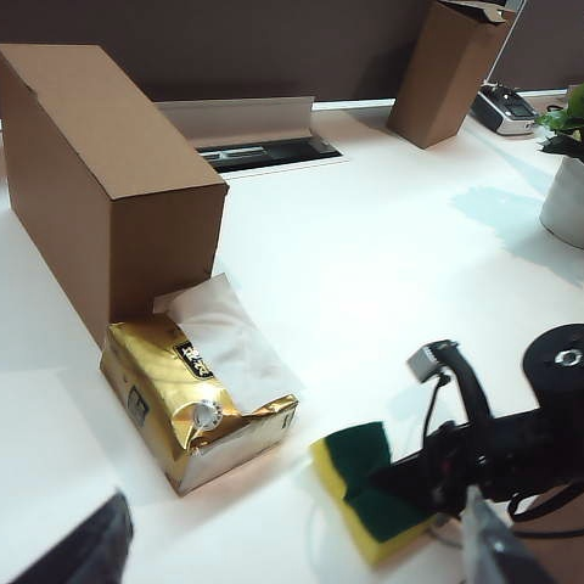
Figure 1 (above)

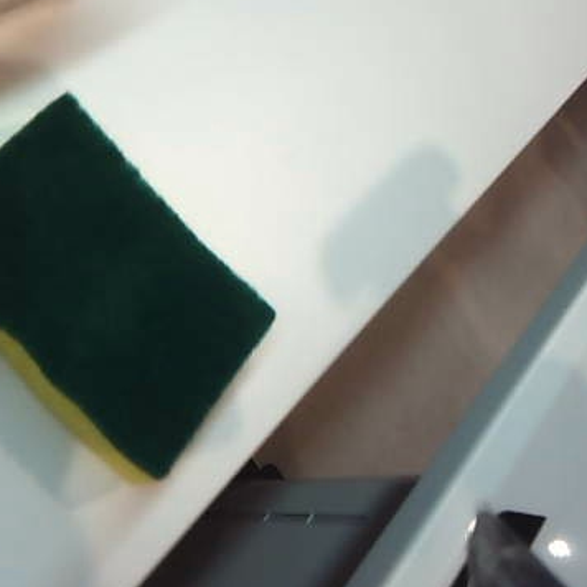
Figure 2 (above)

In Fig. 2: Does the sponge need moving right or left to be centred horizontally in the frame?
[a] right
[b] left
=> a
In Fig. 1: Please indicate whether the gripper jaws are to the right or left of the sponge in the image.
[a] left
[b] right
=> a
